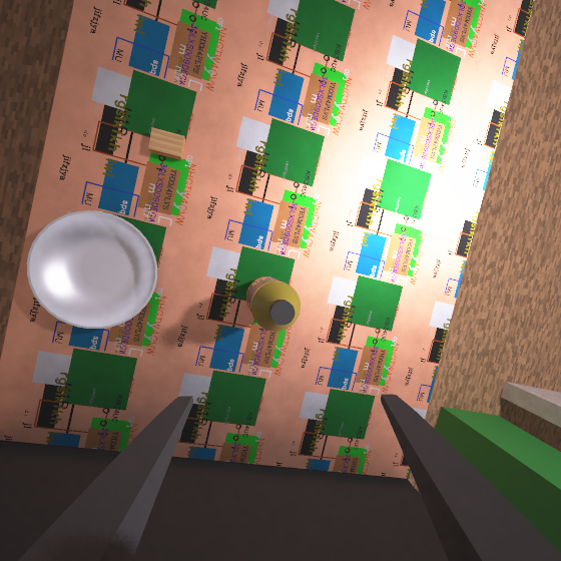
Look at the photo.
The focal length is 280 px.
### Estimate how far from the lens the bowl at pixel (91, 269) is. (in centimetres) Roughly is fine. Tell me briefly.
From the lens, the bowl at pixel (91, 269) is about 43 centimetres away.

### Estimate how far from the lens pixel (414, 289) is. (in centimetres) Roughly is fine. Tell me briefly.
From the lens, pixel (414, 289) is about 54 centimetres away.

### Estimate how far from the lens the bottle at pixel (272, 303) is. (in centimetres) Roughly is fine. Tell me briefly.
From the lens, the bottle at pixel (272, 303) is about 35 centimetres away.

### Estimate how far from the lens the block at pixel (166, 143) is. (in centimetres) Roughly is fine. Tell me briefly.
From the lens, the block at pixel (166, 143) is about 43 centimetres away.

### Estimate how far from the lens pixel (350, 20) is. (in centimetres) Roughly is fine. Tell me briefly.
From the lens, pixel (350, 20) is about 48 centimetres away.

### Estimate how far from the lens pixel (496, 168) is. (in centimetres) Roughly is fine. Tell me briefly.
From the lens, pixel (496, 168) is about 148 centimetres away.

